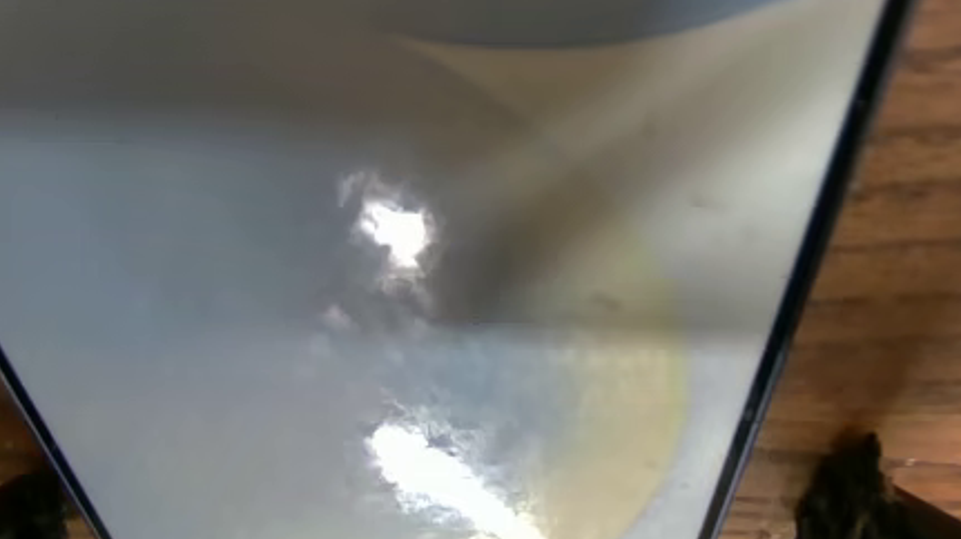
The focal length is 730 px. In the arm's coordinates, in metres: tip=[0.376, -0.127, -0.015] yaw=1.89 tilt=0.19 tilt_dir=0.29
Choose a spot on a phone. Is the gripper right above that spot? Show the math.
Phone: pixel (362, 132)
Going straight down, the gripper lands at: (409, 509)
Offset right in the image ~ -0.004 m
Offset up in the image ~ 0.057 m
Image right, in the arm's axes = (cos(yaw), sin(yaw)) = (cos(1.89), sin(1.89)) = (-0.314, 0.949)
Image up, in the arm's axes = (-sin(yaw), cos(yaw)) = (-0.949, -0.314)
Move = offset right * image right + offset up * image up = -0.004 * (-0.314, 0.949) + 0.057 * (-0.949, -0.314) = (-0.053, -0.022) m
Goal = tip + move = (0.376, -0.127) + (-0.053, -0.022) = (0.323, -0.149) m
Length of the move = sqrt((-0.053)**2 + (-0.022)**2) = 0.057 m
Lined up (within 0.02 m)? 0.057 >= 0.02, so no
